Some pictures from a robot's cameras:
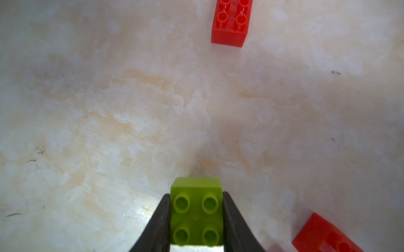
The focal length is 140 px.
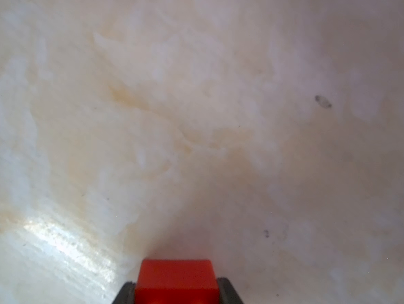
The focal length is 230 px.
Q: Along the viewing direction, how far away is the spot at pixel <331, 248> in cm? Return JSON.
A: {"estimate_cm": 11.2}
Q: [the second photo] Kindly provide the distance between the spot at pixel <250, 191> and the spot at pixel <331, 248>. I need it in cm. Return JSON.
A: {"estimate_cm": 4.5}
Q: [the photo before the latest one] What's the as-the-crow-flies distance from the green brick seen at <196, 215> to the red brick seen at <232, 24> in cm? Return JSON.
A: {"estimate_cm": 14.4}
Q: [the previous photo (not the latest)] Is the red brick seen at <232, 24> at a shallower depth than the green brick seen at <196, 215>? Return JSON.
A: {"estimate": false}
